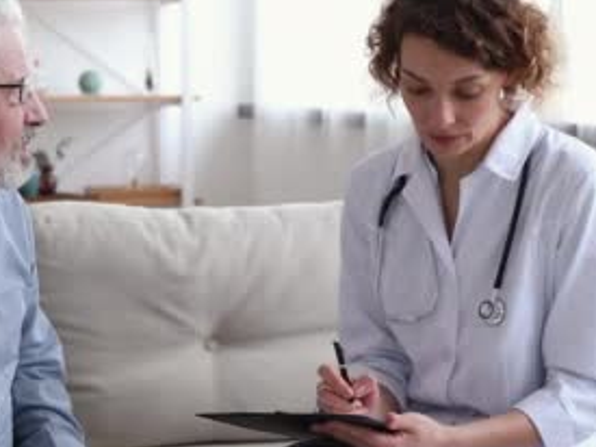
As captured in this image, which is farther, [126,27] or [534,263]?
[126,27]

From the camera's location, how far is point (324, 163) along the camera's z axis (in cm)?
579

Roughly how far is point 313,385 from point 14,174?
30.9 inches

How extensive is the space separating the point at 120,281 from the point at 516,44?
0.80 metres

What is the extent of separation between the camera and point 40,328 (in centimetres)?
214

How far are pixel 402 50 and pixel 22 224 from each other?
59 centimetres

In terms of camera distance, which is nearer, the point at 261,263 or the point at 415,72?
the point at 415,72

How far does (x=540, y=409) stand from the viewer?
1935mm

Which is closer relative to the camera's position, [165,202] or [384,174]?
[384,174]

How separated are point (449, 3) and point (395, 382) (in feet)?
1.76

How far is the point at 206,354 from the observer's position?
2.50 metres

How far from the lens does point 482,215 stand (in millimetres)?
2053

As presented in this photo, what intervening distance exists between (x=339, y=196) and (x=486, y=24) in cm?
385

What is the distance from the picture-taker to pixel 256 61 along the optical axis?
6327 mm

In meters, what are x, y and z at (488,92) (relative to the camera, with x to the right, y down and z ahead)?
(0.25, -0.17, 2.00)

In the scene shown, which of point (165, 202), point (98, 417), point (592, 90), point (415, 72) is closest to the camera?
point (415, 72)

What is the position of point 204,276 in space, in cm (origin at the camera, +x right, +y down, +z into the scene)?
(-16, 9, 249)

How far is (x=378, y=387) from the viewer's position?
2037 millimetres

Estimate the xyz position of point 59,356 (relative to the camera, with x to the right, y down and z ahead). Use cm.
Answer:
(-35, 19, 216)

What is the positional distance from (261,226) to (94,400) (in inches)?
16.6

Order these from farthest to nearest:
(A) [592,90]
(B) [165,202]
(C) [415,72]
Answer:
1. (B) [165,202]
2. (A) [592,90]
3. (C) [415,72]

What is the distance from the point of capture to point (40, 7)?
6.15m

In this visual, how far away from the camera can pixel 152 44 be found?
20.8 feet
